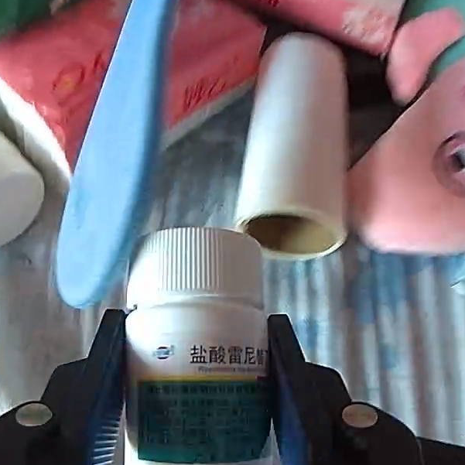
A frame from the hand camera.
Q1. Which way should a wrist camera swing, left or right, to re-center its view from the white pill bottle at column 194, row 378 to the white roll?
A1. right

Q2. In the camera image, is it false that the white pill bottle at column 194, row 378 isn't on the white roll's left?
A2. yes

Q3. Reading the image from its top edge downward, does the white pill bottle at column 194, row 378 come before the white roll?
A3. no

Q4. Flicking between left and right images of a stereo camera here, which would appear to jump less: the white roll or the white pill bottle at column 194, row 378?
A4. the white roll

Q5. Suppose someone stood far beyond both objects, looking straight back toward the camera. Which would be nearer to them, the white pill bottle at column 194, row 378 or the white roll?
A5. the white roll

